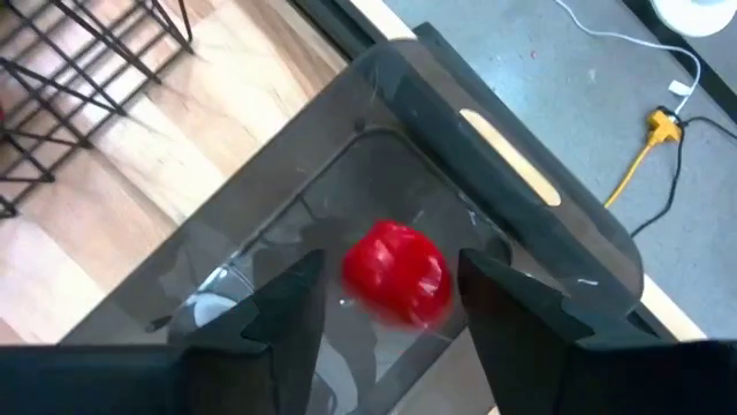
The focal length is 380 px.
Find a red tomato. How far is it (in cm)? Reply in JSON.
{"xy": [395, 269], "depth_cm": 9.7}
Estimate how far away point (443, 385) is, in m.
0.197
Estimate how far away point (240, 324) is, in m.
0.064
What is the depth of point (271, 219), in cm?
20.4
